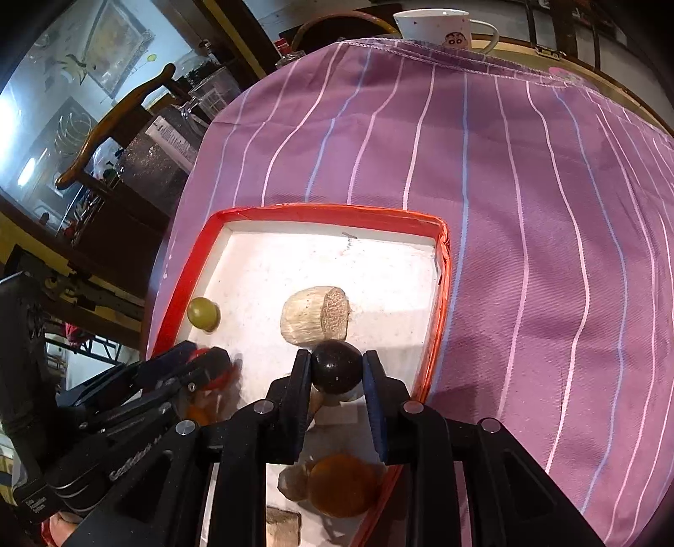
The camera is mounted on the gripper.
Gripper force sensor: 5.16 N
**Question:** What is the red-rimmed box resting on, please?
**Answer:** A purple striped tablecloth

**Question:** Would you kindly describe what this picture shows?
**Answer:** A black gripper holds a shiny dark ball over a white box with a red rim, which contains several small objects and sits on a striped purple cloth, with a mug and a wooden chair in the background.

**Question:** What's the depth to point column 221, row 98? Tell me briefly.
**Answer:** Point column 221, row 98 is at a depth of 33.2 cm.

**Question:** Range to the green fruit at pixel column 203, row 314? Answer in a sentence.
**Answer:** Relative to the camera, the green fruit at pixel column 203, row 314 sits at a depth of 18.6 cm.

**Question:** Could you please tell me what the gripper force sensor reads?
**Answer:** 5.16 N

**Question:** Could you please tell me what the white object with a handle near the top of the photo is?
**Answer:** A mug

